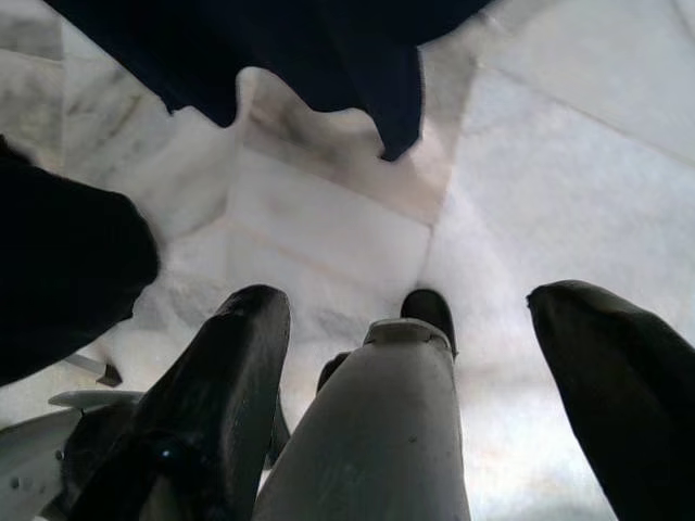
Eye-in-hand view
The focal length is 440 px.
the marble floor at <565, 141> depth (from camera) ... 582mm
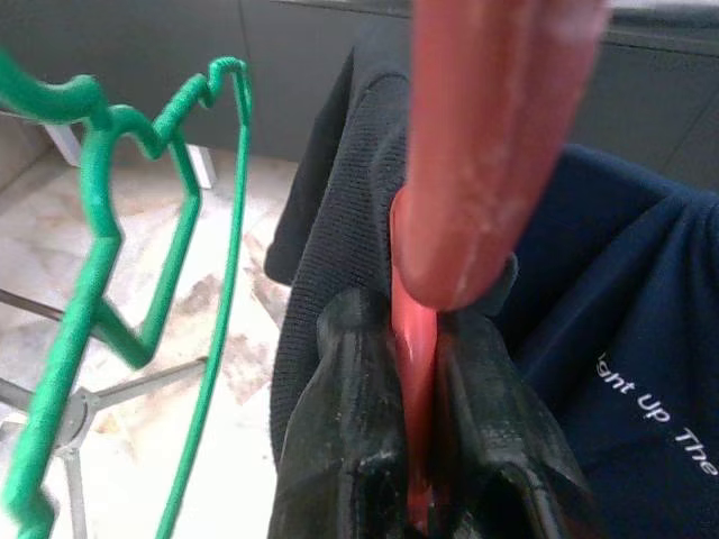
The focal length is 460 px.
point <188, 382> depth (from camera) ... 893mm
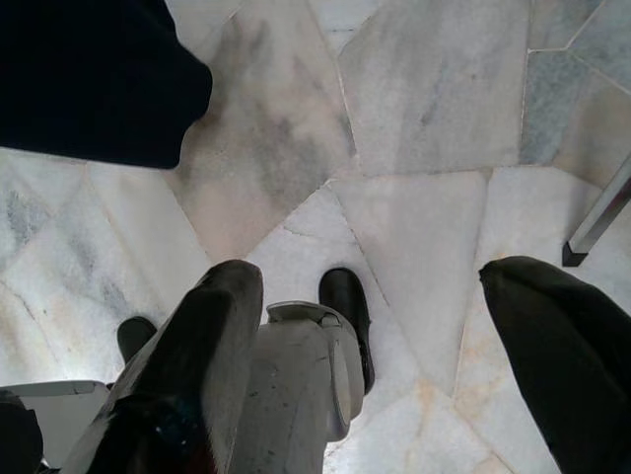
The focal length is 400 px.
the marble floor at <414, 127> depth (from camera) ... 602mm
